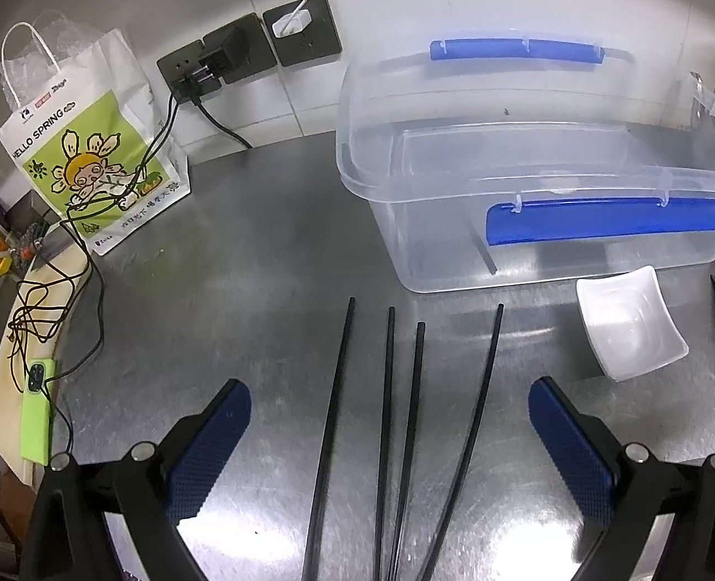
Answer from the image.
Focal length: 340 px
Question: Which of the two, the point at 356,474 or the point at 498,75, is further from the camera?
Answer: point at 498,75

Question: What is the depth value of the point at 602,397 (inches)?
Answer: 8.0

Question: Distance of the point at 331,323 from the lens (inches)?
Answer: 11.8

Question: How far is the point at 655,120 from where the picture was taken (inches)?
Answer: 12.7

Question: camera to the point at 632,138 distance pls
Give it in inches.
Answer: 13.4

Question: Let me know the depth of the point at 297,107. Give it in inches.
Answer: 17.4

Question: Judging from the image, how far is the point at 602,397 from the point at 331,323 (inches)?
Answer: 9.3

